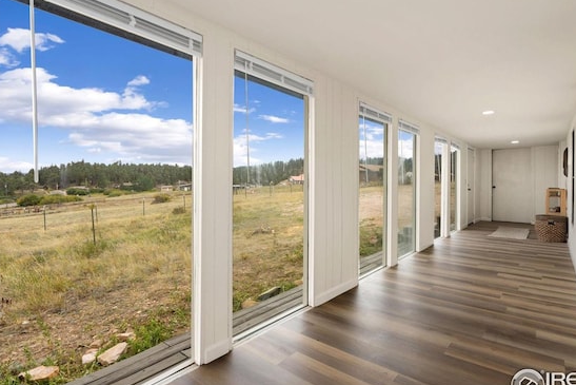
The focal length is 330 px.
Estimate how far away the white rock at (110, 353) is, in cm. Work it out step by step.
Endpoints: (98, 362), (127, 344)
Physical size ≈ 22.7 cm
Size in the image = √((127 − 98)² + (362 − 344)²) = 34 px
Depth = focal length × physical size ÷ size in the image = 330 × 22.7 ÷ 34 = 220.3 cm
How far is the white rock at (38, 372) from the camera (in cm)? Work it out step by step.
Endpoints: (18, 376), (59, 368)
Physical size ≈ 23.0 cm
Size in the image = √((59 − 18)² + (376 − 368)²) = 42 px
Depth = focal length × physical size ÷ size in the image = 330 × 23.0 ÷ 42 = 180.7 cm
